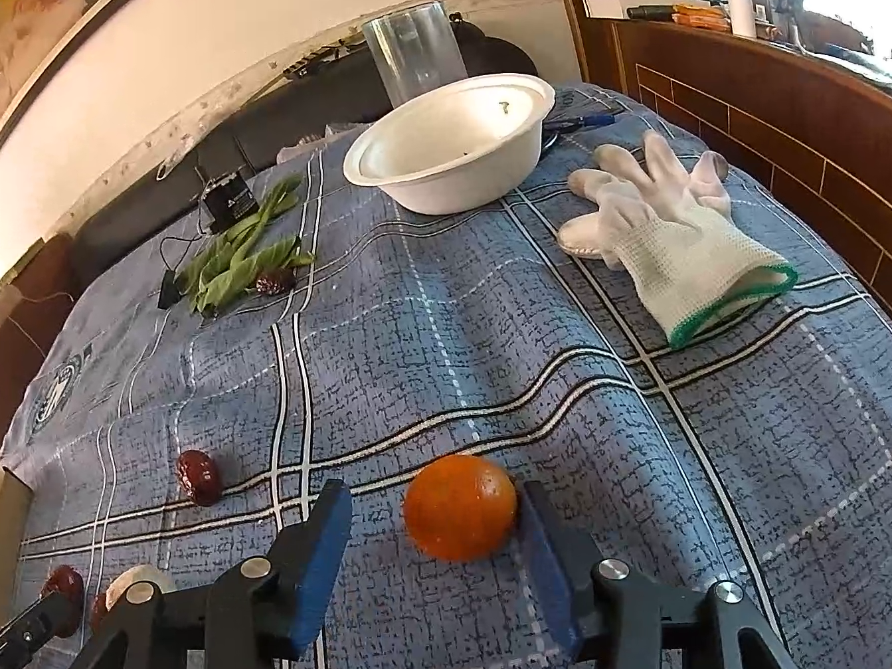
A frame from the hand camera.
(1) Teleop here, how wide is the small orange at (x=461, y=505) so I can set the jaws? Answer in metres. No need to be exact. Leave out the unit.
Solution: 0.03
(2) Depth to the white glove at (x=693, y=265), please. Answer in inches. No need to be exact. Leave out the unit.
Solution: 5
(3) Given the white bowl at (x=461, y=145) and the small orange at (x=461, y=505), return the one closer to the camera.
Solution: small orange
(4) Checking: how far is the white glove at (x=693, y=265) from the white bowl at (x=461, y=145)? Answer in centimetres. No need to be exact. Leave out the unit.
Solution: 21
